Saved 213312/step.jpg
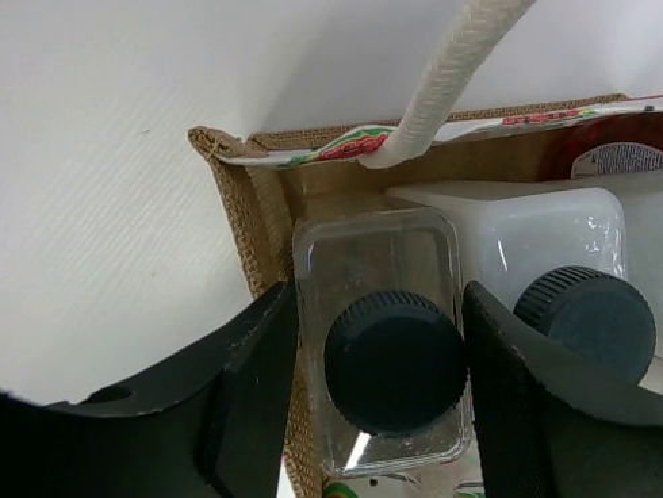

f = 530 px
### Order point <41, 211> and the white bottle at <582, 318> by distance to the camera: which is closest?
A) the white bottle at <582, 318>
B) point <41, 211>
A)

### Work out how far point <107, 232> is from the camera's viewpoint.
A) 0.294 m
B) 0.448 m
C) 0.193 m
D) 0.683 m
A)

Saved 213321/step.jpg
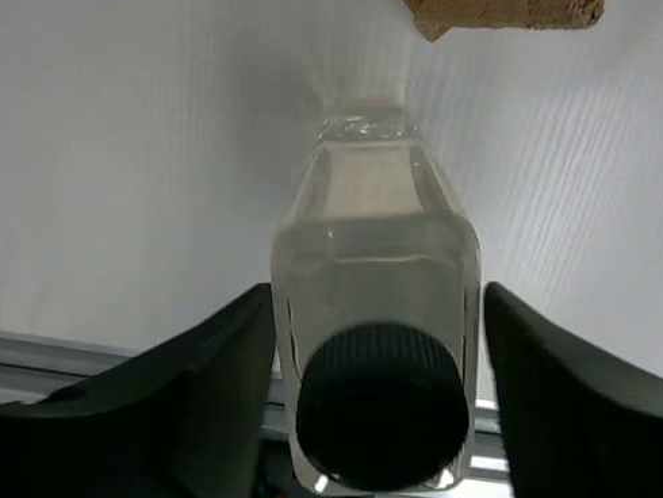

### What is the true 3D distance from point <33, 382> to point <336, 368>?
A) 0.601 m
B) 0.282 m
B)

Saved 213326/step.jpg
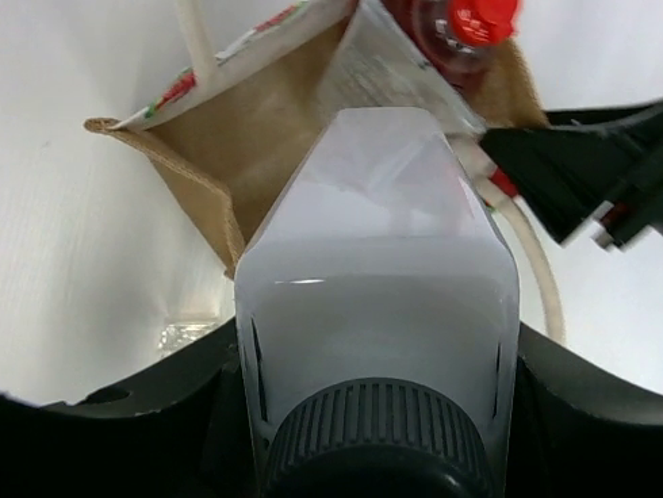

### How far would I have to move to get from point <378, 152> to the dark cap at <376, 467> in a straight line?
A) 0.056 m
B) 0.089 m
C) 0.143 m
B)

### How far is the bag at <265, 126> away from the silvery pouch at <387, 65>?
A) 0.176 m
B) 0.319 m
A)

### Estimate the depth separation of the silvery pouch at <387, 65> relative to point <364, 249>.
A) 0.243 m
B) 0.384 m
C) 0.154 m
C)

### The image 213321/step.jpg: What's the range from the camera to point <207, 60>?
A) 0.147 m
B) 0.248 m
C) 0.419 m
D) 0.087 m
B)

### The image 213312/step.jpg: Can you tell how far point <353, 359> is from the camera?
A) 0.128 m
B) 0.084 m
A)

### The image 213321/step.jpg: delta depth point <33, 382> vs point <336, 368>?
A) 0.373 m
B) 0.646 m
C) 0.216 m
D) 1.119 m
C)

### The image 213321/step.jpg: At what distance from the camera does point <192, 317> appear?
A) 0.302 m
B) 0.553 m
A)

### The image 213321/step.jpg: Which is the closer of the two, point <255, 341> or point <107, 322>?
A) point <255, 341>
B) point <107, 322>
A)

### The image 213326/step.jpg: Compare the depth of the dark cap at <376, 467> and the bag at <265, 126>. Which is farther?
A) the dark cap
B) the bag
B)

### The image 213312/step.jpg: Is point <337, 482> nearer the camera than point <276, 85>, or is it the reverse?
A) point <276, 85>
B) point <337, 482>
B)

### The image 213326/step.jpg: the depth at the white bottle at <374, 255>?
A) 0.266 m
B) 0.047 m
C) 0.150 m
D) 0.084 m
D)

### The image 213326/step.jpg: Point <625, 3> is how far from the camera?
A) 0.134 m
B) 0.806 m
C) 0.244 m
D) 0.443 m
D)

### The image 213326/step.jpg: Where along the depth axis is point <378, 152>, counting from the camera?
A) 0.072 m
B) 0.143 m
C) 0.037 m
B)

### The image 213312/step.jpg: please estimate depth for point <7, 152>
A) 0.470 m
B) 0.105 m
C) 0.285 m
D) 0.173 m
C)

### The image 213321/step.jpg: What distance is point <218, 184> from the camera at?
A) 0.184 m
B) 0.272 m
B)

